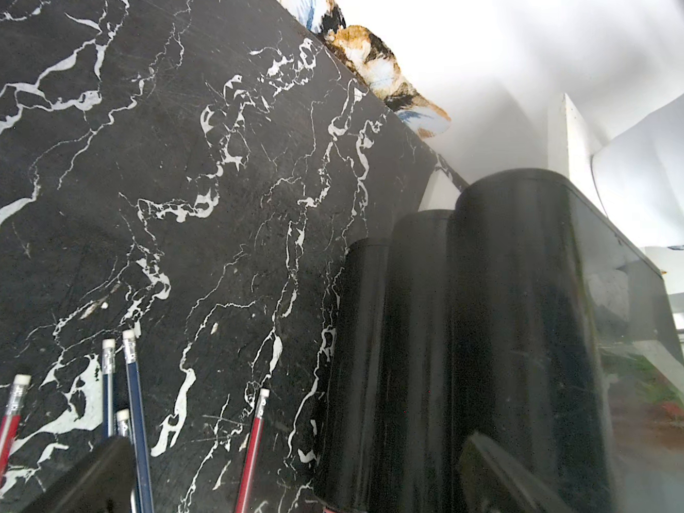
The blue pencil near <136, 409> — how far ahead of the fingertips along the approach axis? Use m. 0.089 meters.
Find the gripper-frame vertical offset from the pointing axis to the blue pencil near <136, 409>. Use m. 0.085 meters down.
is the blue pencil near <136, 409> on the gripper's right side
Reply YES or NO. NO.
